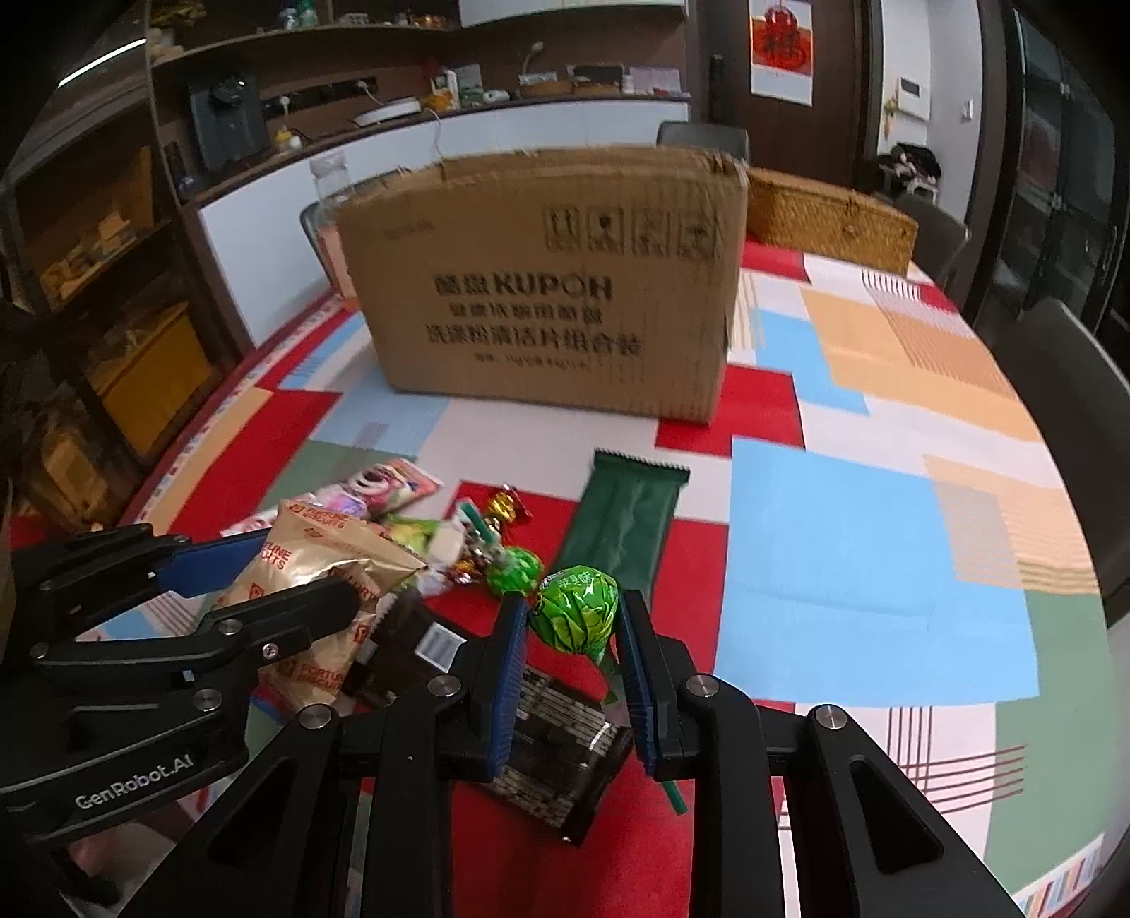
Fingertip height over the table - 5.9 cm
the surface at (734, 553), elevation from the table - 0.0 cm
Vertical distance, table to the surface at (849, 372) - 0.0 cm
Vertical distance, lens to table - 18.2 cm
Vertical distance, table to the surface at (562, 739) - 1.5 cm
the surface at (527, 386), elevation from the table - 1.8 cm
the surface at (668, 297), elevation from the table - 8.6 cm
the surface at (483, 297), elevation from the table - 8.0 cm
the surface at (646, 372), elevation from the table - 3.7 cm
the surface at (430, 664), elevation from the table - 1.7 cm
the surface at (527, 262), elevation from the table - 10.2 cm
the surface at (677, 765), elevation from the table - 10.3 cm
